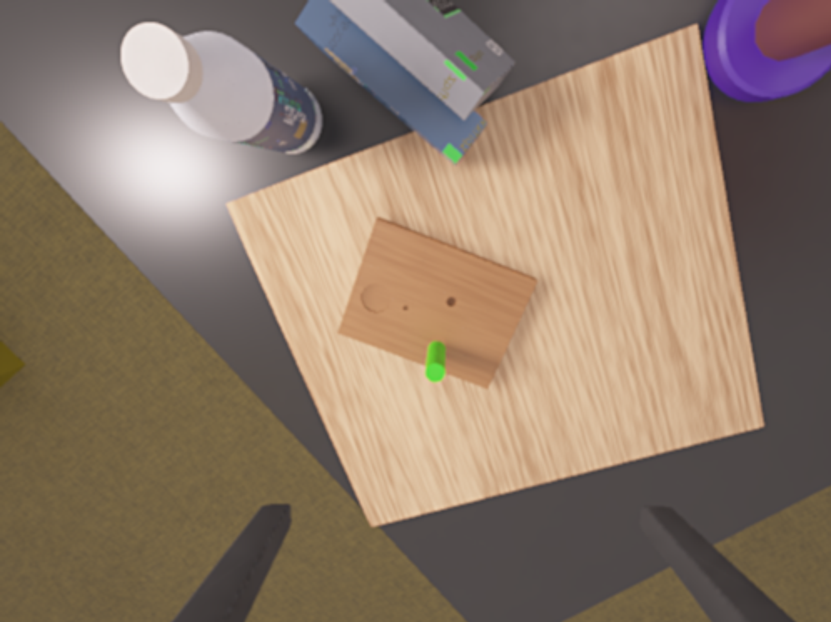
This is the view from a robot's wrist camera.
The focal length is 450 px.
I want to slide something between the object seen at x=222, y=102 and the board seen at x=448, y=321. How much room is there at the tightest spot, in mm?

79

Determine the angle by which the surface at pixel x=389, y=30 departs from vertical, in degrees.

59

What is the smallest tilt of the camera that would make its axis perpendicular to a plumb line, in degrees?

74

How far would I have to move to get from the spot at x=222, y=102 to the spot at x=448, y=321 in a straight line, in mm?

228

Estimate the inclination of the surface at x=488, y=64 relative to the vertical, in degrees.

31

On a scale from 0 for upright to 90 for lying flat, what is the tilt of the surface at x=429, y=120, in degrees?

90

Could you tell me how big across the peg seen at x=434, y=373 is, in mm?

16

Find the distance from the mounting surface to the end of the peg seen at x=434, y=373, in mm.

54

